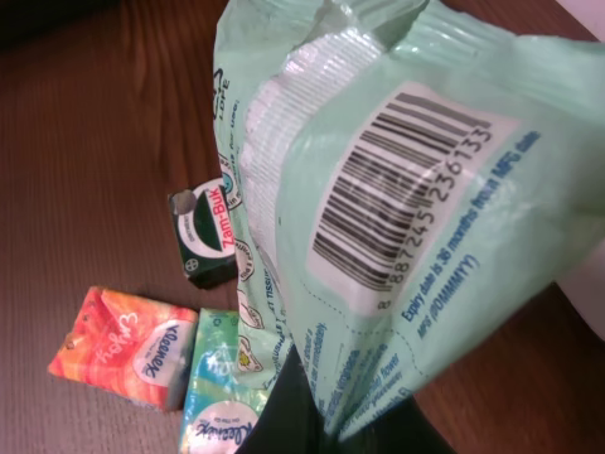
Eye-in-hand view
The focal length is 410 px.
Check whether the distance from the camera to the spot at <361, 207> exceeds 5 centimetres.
Yes
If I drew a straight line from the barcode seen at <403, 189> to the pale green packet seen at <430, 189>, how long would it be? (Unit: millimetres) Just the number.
4
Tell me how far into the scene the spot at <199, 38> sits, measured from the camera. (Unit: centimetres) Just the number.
37.5
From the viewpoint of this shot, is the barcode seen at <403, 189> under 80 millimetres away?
Yes
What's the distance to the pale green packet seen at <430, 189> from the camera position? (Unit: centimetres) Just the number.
5.6
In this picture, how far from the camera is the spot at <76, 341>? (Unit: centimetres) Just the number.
23.8
